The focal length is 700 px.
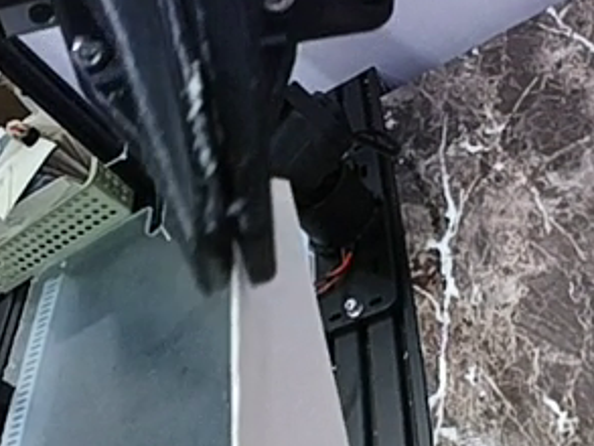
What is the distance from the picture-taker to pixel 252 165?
3.20 inches

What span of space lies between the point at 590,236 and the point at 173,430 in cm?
36.5

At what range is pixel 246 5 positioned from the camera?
0.280 feet

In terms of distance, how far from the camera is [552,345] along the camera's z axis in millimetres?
413

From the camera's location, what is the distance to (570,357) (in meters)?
0.40

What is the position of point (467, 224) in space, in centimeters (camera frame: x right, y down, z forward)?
(12.9, 0.1, 51.8)

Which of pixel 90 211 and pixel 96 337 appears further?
pixel 90 211

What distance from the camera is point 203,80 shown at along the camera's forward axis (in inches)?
3.26

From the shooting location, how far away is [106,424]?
61.8cm

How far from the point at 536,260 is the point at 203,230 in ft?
1.38

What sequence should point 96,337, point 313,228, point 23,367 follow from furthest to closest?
1. point 23,367
2. point 96,337
3. point 313,228

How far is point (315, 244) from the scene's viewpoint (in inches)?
22.44

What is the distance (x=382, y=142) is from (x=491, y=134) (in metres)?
0.11

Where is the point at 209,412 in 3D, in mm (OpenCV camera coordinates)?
(-70, 155, 551)

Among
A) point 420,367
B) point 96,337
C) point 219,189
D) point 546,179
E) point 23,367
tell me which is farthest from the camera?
point 23,367

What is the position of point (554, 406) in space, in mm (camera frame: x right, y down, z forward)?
(155, 108, 387)

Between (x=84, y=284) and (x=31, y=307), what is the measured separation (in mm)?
108

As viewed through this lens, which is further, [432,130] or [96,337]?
[96,337]

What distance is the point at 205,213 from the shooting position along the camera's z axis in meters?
0.08

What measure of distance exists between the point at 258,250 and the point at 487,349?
1.268 ft

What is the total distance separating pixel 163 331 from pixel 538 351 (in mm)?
370

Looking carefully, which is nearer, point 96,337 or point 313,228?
point 313,228

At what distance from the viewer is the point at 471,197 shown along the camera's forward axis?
0.53 meters
